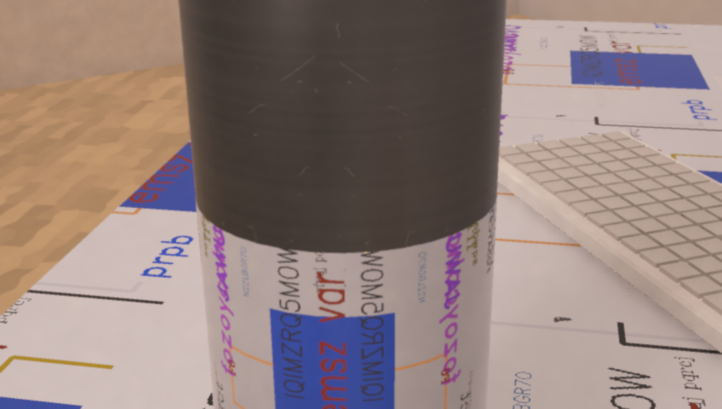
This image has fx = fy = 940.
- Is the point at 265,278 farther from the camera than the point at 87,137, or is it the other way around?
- The point at 87,137.
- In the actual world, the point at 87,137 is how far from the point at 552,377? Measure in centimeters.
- 249.8 centimetres.
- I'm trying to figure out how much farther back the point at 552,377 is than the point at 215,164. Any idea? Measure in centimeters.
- 21.6 centimetres.
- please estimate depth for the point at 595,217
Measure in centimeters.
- 59.1 centimetres.
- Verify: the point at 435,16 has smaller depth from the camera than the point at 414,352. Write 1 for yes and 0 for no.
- 1
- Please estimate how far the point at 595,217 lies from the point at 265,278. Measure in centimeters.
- 38.7 centimetres.
